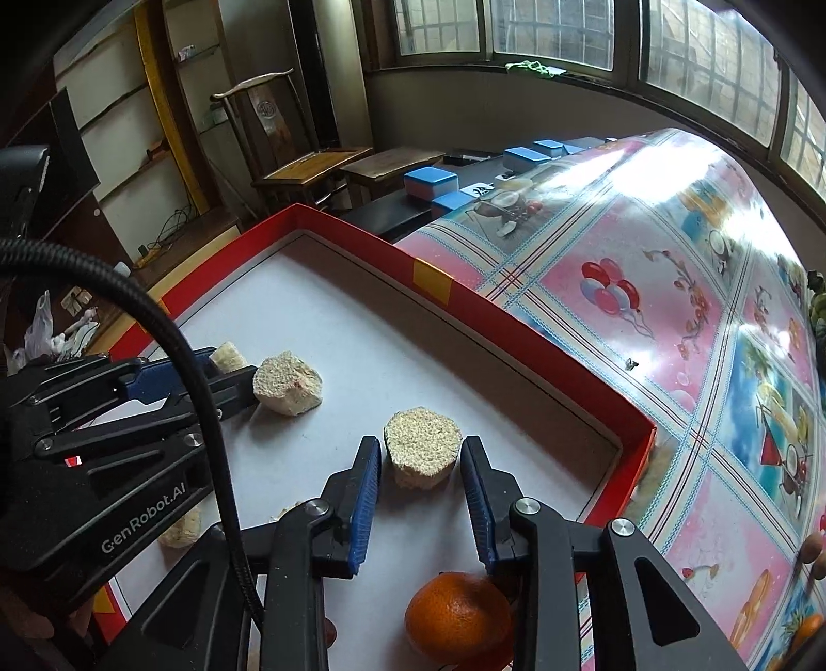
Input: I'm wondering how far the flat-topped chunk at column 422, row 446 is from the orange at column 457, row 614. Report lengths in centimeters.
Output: ~6.1 centimeters.
